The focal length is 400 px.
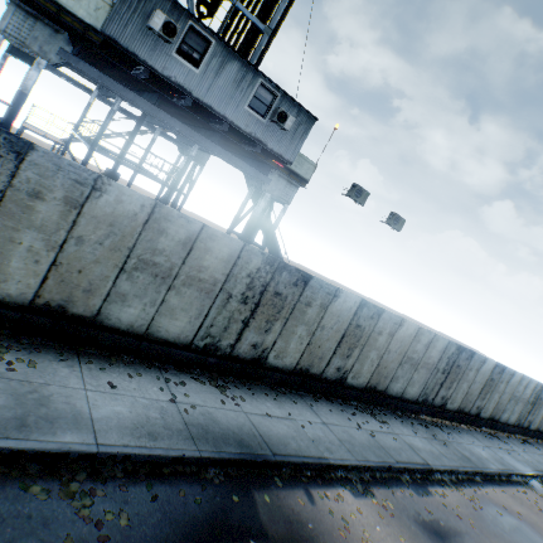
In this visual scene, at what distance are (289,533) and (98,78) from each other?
11.8m

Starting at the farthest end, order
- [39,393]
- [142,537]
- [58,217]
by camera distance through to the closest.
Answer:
[58,217] > [39,393] > [142,537]

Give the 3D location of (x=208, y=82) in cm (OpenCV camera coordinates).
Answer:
(-183, -554, 1130)

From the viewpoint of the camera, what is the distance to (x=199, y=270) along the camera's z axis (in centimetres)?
952

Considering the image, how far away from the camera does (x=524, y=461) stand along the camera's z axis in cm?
1959

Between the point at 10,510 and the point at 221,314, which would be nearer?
the point at 10,510

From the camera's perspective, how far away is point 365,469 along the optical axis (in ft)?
35.3

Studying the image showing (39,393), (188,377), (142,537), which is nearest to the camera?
(142,537)

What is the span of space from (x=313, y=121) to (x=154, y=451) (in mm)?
10979

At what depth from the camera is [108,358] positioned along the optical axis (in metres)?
8.94

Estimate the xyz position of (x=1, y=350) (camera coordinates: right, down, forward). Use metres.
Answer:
(-4.65, 1.33, 7.28)

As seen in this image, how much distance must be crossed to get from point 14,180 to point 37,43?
18.5 feet

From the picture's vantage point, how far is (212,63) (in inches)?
438

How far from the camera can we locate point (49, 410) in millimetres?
6650

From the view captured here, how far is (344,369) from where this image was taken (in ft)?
45.1

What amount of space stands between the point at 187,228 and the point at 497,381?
18573 millimetres

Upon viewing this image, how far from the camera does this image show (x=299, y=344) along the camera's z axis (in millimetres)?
12184

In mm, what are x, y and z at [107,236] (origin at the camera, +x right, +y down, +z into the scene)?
(-3279, -743, 8154)

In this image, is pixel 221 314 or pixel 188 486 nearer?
pixel 188 486

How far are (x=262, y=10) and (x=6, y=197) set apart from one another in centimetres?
1402

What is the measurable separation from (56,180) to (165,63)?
5273 mm

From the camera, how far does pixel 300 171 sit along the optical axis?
15.6 metres

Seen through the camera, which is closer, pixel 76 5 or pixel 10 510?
pixel 10 510
